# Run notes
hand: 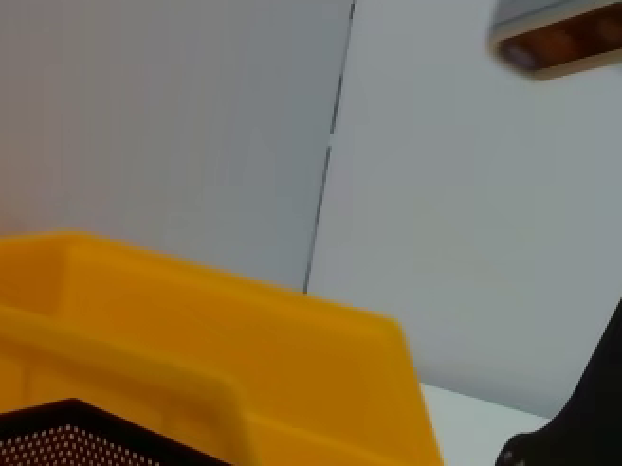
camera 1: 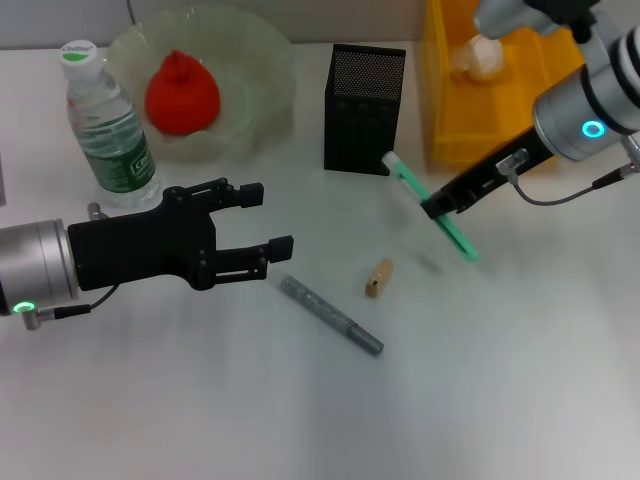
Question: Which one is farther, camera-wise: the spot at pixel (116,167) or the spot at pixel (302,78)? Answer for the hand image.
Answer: spot at pixel (302,78)

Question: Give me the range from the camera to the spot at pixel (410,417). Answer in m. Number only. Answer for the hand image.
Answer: 0.503

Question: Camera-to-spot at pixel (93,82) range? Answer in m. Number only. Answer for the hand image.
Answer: 0.611

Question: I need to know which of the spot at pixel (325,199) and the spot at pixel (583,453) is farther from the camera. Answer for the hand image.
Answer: spot at pixel (325,199)

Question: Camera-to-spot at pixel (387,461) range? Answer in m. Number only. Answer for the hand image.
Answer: 0.507

